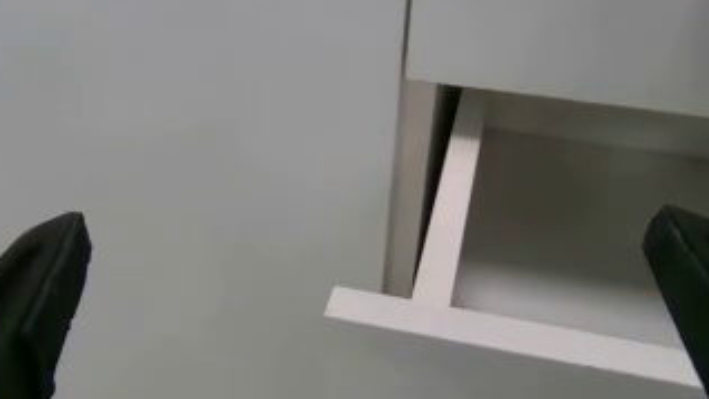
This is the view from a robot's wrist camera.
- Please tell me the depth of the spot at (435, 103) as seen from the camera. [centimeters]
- It's 44.8 centimeters away.
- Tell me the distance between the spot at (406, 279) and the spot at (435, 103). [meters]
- The distance is about 0.135 meters.
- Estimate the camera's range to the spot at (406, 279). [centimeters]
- The depth is 51.8 centimeters.
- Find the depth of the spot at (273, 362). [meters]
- About 0.593 meters.
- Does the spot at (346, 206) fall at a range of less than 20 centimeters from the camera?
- No
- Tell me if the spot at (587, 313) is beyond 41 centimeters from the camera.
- Yes
